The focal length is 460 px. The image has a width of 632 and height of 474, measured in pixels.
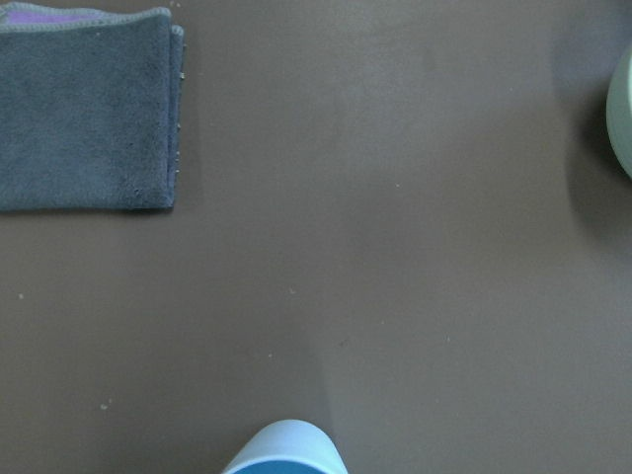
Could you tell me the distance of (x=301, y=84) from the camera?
294 mm

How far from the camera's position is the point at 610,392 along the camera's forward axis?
27.4 cm

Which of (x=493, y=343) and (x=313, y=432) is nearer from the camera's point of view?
(x=313, y=432)

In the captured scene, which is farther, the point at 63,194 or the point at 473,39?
the point at 473,39

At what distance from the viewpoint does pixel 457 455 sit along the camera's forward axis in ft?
0.89

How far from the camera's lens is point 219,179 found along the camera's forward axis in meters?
0.29

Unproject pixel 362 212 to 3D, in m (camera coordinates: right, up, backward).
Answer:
(0.029, 0.014, -0.285)

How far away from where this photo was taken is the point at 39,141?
28.0cm

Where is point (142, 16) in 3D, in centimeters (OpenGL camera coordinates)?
(-11.0, 13.8, -28.7)

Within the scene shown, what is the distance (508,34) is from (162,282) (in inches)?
10.72

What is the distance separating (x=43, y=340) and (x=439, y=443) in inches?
9.73

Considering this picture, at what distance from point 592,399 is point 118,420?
0.28 metres

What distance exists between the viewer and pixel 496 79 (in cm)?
29.4

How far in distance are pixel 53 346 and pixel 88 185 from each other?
10.0 cm

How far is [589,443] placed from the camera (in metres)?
0.27

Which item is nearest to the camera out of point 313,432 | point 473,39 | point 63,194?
point 313,432

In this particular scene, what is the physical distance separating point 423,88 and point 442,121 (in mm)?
25

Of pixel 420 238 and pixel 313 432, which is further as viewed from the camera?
pixel 420 238

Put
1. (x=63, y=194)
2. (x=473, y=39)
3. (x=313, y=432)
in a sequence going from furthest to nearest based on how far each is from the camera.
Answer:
(x=473, y=39) > (x=63, y=194) > (x=313, y=432)

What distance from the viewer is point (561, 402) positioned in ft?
0.90

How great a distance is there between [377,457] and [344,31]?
0.876 ft

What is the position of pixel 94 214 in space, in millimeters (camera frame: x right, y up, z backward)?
(-140, 13, -286)

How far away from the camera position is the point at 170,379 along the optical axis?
27.5cm
